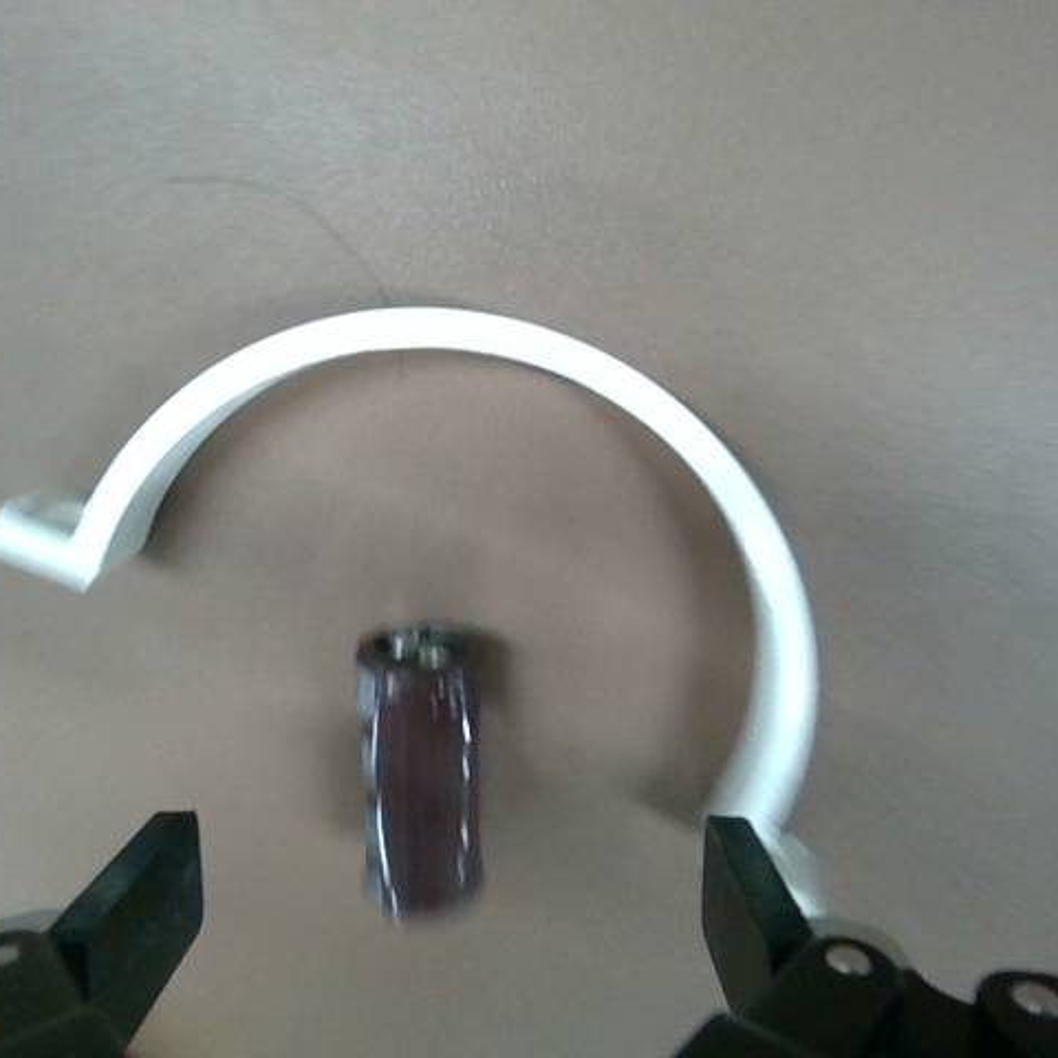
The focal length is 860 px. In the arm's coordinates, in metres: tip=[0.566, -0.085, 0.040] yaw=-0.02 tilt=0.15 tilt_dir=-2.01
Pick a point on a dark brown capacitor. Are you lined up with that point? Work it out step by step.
Dark brown capacitor: at (417, 699)
Where the gripper would land: (465, 792)
Offset right in the picture ≈ -0.009 m
Offset up in the picture ≈ 0.023 m
Picture right, in the arm's axes = (cos(yaw), sin(yaw)) = (cos(-0.02), sin(-0.02)) = (1.000, -0.020)
Picture up, in the arm's axes = (-sin(yaw), cos(yaw)) = (0.020, 1.000)
Move = offset right · picture right + offset up · picture up = -0.009 · (1.000, -0.020) + 0.023 · (0.020, 1.000) = (-0.009, 0.023) m
New position = tip + move = (0.566, -0.085) + (-0.009, 0.023) = (0.557, -0.062) m
Length of the move = √((-0.009)² + 0.023²) = 0.025 m
Lined up (within 0.02 m)? 0.025 ≥ 0.02, so no
